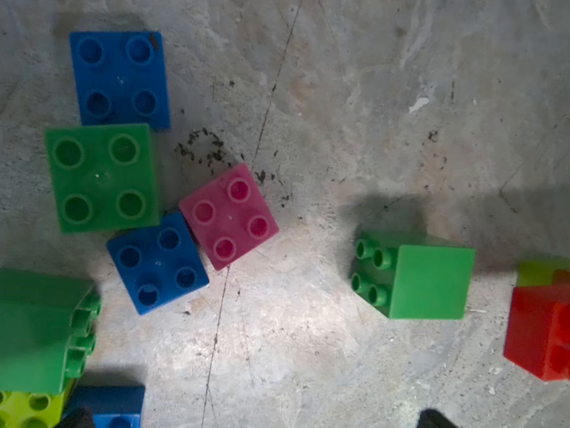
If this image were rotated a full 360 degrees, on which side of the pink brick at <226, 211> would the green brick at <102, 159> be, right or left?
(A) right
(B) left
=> B
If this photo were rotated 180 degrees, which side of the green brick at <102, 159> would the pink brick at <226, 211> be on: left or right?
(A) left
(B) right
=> A
